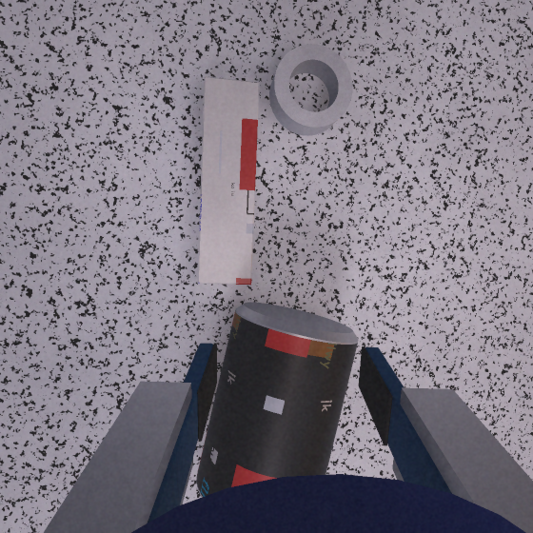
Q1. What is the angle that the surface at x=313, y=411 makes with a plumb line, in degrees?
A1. 74 degrees

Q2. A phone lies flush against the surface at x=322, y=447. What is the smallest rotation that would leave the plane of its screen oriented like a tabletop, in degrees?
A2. 36 degrees

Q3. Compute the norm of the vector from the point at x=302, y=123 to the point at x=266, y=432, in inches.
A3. 7.1 inches

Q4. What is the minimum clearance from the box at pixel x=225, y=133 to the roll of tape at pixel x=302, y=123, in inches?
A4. 0.4 inches

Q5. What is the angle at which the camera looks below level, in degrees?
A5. 81 degrees

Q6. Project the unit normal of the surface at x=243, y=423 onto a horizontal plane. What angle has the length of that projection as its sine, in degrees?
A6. 39 degrees

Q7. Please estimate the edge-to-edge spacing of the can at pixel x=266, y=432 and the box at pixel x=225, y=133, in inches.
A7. 0.4 inches

